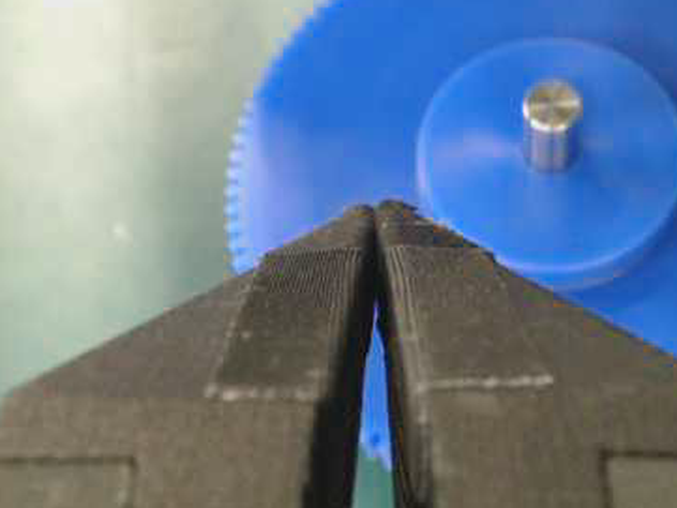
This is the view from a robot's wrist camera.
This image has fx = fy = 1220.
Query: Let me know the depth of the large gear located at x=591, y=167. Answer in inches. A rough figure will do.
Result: Estimated at 10 inches.
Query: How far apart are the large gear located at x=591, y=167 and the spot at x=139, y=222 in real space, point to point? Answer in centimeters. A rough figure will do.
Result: Looks like 14 centimeters.
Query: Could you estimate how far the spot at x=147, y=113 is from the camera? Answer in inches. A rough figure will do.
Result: It's roughly 14 inches from the lens.
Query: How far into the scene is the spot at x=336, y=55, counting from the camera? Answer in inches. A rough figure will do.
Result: Around 12 inches.
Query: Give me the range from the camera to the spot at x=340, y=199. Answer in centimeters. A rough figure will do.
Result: 28 centimeters.
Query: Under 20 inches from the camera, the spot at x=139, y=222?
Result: yep
